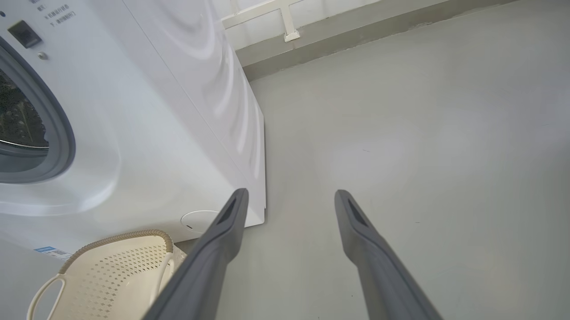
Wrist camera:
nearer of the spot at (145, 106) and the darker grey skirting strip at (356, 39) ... spot at (145, 106)
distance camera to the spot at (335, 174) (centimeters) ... 51.8
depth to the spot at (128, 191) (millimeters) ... 358
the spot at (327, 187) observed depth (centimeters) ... 50.2
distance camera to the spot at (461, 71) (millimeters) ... 614
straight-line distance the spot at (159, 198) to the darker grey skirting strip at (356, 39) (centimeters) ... 93.2
